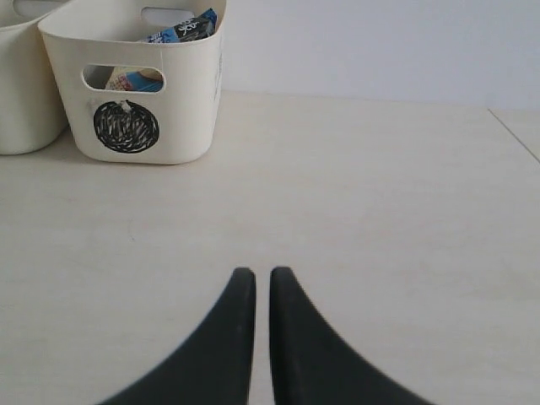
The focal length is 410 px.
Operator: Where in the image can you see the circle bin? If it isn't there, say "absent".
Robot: column 138, row 101
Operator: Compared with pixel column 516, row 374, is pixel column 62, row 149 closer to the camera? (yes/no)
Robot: no
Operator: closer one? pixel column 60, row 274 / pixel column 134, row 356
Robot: pixel column 134, row 356
